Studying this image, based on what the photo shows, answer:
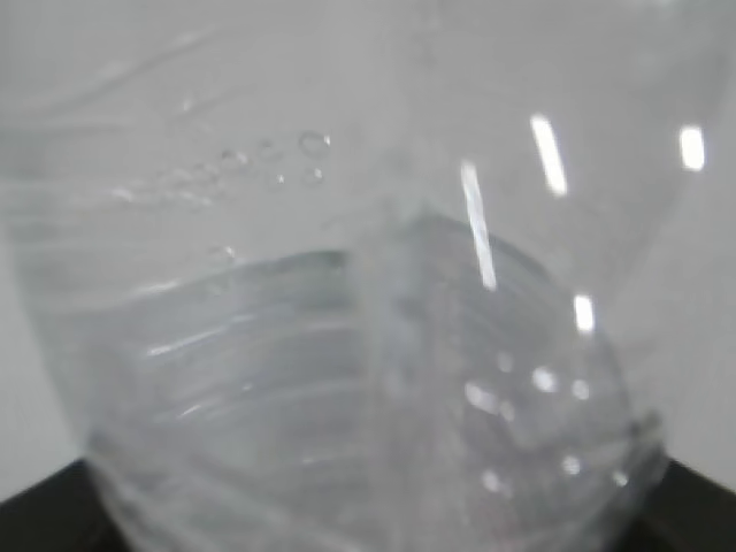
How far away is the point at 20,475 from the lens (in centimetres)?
32.5
